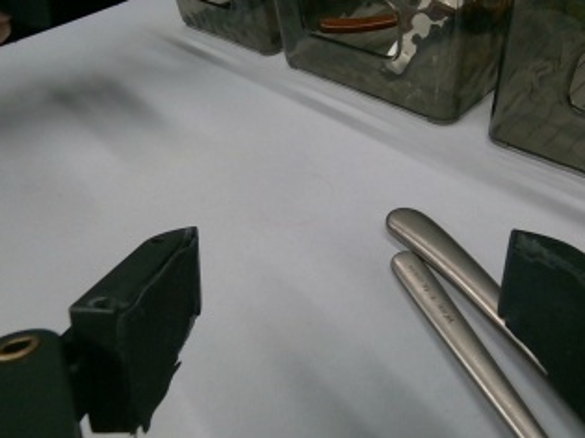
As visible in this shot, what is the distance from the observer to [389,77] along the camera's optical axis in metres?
0.235

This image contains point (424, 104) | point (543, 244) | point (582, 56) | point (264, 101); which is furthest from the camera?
point (264, 101)

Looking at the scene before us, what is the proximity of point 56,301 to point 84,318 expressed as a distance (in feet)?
0.495

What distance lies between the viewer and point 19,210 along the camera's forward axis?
0.818 ft

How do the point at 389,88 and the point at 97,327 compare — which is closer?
the point at 97,327

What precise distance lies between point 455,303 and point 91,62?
40.6cm

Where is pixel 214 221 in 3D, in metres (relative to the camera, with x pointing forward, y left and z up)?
(0.208, 0.039, -0.001)

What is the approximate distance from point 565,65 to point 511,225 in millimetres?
68

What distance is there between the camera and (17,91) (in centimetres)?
38.0

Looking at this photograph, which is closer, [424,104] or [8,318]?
[8,318]

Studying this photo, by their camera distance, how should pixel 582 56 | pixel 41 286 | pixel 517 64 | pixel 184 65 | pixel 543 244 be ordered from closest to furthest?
pixel 543 244 < pixel 582 56 < pixel 517 64 < pixel 41 286 < pixel 184 65

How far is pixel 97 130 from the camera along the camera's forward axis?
299 millimetres

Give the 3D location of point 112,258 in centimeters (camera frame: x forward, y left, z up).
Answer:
(20.4, 8.9, -2.0)

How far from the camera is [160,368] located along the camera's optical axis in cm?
7.6

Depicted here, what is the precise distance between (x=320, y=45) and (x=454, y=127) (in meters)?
0.106

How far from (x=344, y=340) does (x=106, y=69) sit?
0.351 metres

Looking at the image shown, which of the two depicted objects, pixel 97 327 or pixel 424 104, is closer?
pixel 97 327

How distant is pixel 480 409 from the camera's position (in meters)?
0.123

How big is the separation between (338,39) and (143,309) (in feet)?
0.755

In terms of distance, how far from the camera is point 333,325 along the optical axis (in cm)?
15.3

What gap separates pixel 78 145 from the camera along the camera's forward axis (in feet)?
0.952

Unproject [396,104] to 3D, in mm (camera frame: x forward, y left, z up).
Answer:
(243, -63, 69)

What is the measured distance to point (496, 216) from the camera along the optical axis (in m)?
0.174
